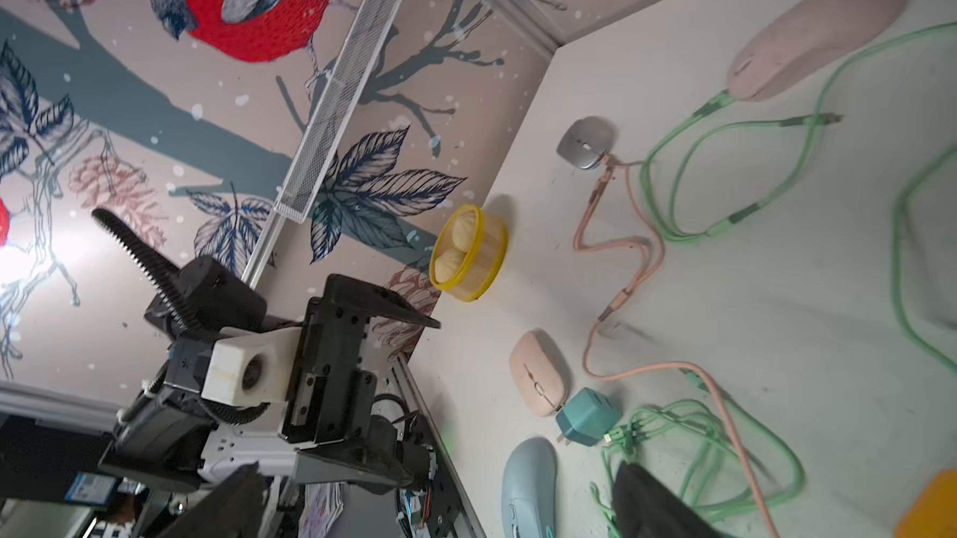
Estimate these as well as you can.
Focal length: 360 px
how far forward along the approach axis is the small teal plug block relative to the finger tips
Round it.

Approx. 19 centimetres

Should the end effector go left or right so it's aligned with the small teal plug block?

Right

